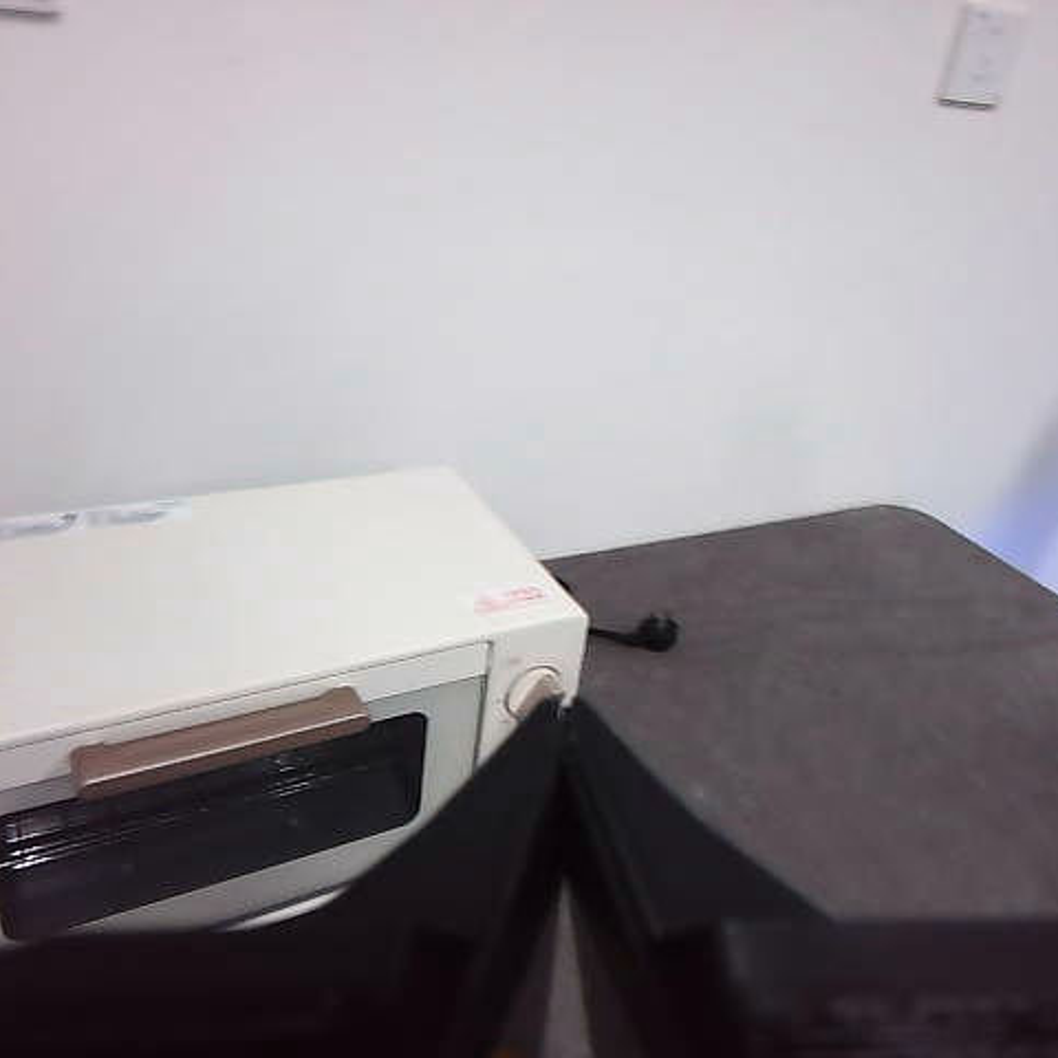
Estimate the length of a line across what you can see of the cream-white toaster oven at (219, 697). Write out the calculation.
True size ~ 25.6 cm
Edges: (177, 502), (267, 913)
Apparent size = sqrt((267 - 177)**2 + (913 - 502)**2) = 421 px
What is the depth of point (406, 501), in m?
0.679
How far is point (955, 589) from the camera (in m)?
1.075
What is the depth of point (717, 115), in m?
0.872
